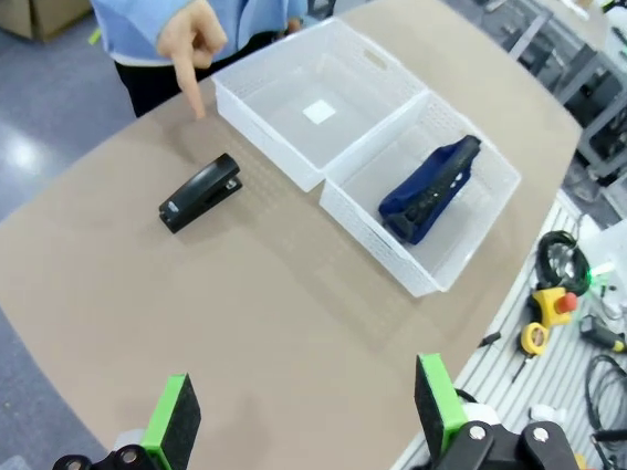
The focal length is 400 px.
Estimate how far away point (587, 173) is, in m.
2.06
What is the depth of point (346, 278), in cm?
53.1
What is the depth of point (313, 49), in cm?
63.9
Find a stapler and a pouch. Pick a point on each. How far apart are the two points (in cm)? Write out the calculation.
Stapler: at (201, 192), depth: about 48.6 cm
Pouch: at (430, 188), depth: about 49.3 cm
Gap across the image: about 29.4 cm
Depth gap = 49.3 - 48.6 = 0.7 cm
Total distance = sqrt(gap across the image^2 + depth gap^2) = sqrt(29.4^2 + 0.7^2) = 29.4 cm
